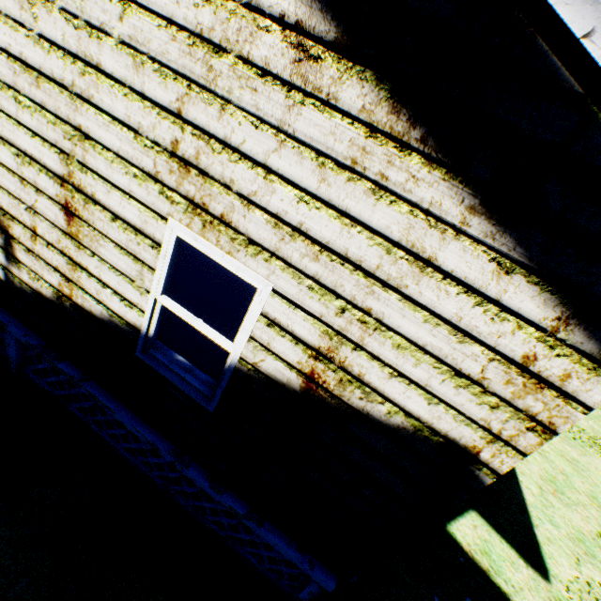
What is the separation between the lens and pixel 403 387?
217 centimetres

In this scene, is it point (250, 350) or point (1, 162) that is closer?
point (250, 350)

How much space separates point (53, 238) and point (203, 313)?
2872 millimetres

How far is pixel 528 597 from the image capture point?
5090 mm

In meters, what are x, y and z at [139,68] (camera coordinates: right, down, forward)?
(-1.14, -1.65, 2.13)

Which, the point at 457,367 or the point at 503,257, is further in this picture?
the point at 457,367

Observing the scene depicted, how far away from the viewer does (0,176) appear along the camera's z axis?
121 inches

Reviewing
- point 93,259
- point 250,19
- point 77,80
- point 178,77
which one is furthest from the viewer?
point 93,259

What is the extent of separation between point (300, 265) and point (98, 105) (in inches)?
80.7

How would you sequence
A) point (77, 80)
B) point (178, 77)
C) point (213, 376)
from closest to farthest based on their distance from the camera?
point (178, 77) → point (77, 80) → point (213, 376)

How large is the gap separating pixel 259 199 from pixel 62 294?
2.73 m

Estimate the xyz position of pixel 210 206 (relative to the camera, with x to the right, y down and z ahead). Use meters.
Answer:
(-0.68, -0.72, 2.28)

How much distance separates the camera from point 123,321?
310 centimetres

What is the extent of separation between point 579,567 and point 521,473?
1904 millimetres

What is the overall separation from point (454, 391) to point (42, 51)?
4.06 m

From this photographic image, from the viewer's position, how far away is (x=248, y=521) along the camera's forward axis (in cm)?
322

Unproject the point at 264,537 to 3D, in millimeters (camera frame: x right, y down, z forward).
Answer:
(-386, 2531, 3207)

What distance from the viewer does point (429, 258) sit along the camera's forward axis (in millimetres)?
1833

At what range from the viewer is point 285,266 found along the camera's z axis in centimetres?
221

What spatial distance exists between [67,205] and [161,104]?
1.48m

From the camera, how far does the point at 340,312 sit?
2164 mm

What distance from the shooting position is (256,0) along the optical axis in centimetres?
173
